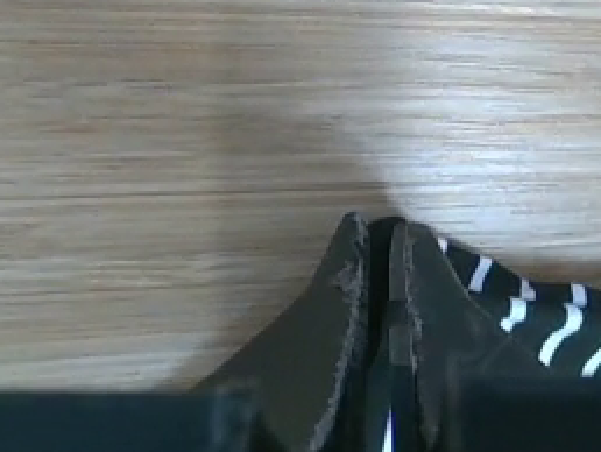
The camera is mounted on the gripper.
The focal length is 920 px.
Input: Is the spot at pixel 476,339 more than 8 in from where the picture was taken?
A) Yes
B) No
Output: B
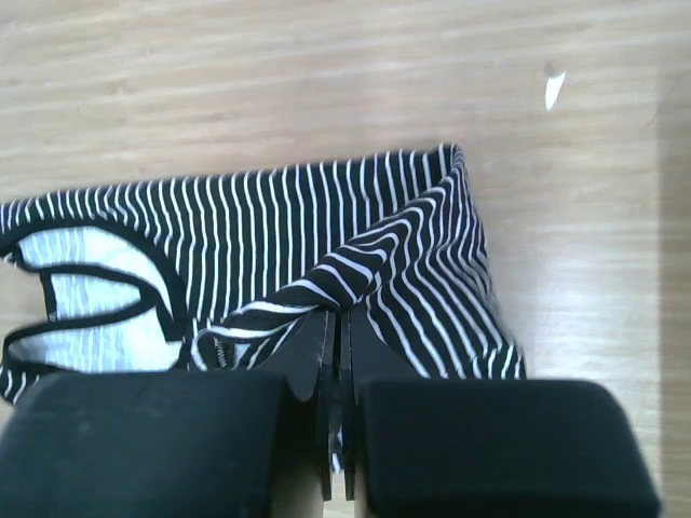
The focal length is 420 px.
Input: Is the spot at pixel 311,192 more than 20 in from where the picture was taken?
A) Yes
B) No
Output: B
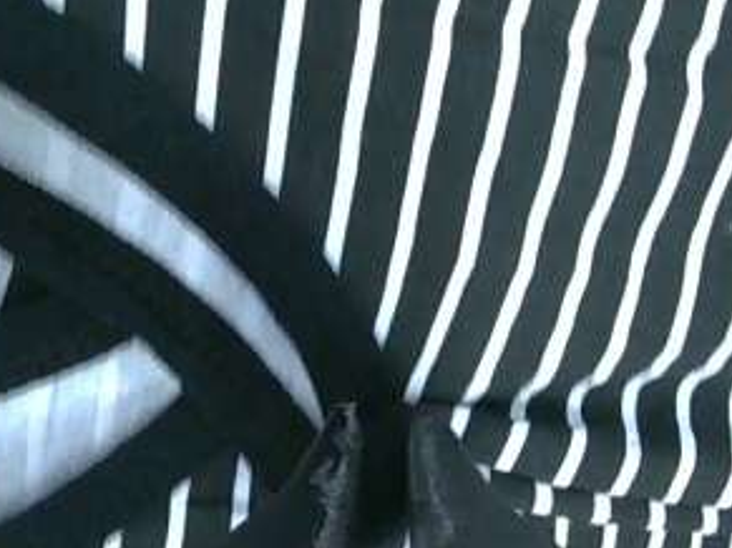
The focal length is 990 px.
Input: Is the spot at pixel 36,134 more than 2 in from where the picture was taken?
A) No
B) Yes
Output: B
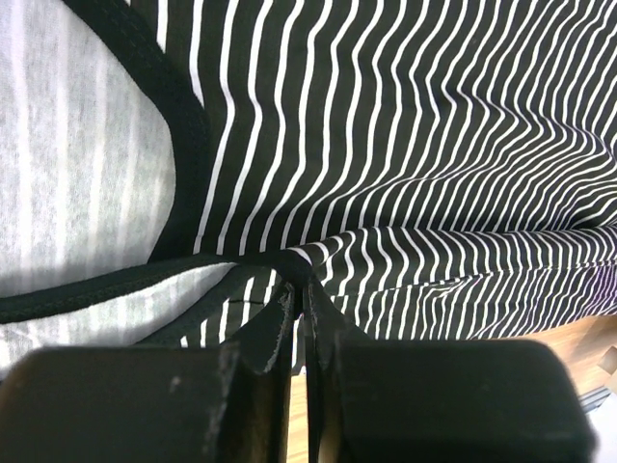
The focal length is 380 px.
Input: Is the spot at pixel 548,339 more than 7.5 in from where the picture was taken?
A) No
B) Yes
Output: B
